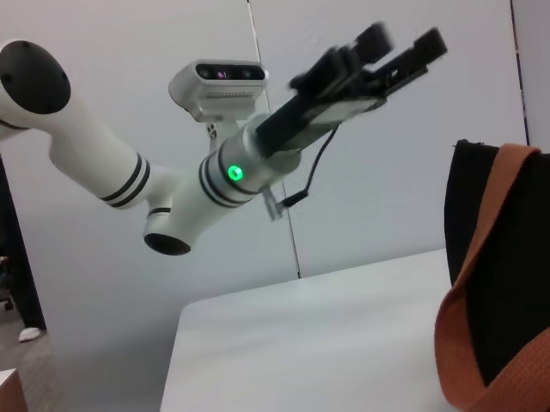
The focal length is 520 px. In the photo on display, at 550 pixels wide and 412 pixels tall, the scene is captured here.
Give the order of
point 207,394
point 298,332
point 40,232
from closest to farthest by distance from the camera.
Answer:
point 207,394 → point 298,332 → point 40,232

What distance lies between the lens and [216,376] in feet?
1.746

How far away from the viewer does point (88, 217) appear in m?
0.786

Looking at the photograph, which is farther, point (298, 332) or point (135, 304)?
point (135, 304)

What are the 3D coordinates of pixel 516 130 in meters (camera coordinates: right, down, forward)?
(0.379, -0.123, 0.847)

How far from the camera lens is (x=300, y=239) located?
32.40 inches

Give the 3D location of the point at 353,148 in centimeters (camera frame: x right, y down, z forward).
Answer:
(11.4, -9.2, 81.7)

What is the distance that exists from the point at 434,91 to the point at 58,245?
2.043ft

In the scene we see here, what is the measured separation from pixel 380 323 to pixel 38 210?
0.524m

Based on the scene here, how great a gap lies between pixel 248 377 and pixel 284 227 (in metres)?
0.332

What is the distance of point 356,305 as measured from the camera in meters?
0.659

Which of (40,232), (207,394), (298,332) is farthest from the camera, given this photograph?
(40,232)

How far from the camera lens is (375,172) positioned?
2.712 feet

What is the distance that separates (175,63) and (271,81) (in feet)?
0.470

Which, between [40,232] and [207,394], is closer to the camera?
[207,394]

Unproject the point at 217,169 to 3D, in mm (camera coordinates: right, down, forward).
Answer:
(-59, -35, 485)

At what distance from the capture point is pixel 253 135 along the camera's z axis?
454 mm

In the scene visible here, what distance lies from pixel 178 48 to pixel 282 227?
30.8 centimetres

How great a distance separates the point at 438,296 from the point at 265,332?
0.216 meters

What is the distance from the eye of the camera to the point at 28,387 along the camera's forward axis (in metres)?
2.144

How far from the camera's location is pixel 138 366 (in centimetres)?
81.8

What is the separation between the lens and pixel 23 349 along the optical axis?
8.648ft

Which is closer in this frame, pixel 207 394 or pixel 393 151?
pixel 207 394
